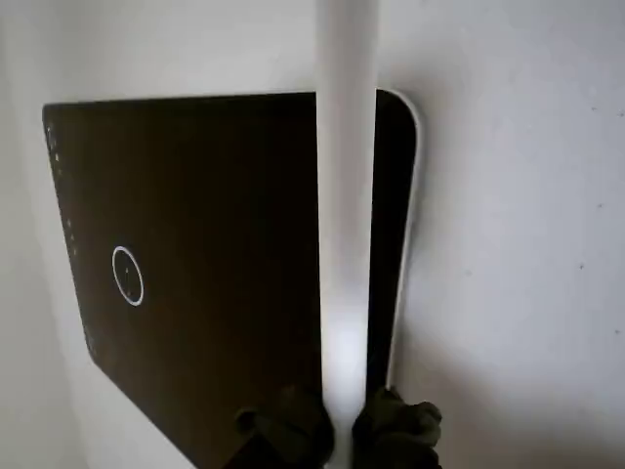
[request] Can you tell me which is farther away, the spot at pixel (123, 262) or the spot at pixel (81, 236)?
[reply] the spot at pixel (81, 236)
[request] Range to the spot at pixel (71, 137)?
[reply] ~22.6cm
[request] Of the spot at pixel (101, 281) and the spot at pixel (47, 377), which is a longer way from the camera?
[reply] the spot at pixel (47, 377)
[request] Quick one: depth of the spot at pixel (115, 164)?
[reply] ~19.1cm
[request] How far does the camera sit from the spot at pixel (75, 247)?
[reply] ~28.5cm
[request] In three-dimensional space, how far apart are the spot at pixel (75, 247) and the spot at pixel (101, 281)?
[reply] ~4.8cm
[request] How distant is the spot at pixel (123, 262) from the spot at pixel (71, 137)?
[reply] ~9.1cm
